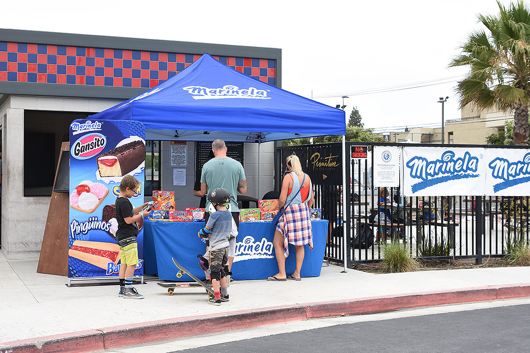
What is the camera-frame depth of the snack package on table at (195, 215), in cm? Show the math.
Edge pixels: (185, 210), (204, 210)
True size parallel to the image plane ≈ 30.9 cm
Apparent size = 204 - 185 = 19 px
Focal length ≈ 560 px
Distance from the camera = focal length × true size / apparent size = 560 × 30.9 / 19 = 910.7 cm
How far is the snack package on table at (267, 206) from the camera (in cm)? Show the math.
Edge pixels: (258, 205), (278, 204)
True size parallel to the image plane ≈ 34.0 cm
Apparent size = √((278 - 258)² + (205 - 204)²) = 20 px
Distance from the camera = focal length × true size / apparent size = 560 × 34.0 / 20 = 952.0 cm
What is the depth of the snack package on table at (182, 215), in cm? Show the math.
Edge pixels: (168, 216), (192, 216)
True size parallel to the image plane ≈ 38.2 cm
Apparent size = 192 - 168 = 24 px
Distance from the camera = focal length × true size / apparent size = 560 × 38.2 / 24 = 891.3 cm
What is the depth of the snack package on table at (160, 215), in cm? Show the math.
Edge pixels: (149, 214), (168, 215)
True size parallel to the image plane ≈ 31.5 cm
Apparent size = √((168 - 149)² + (215 - 214)²) = 19 px
Distance from the camera = focal length × true size / apparent size = 560 × 31.5 / 19 = 928.4 cm
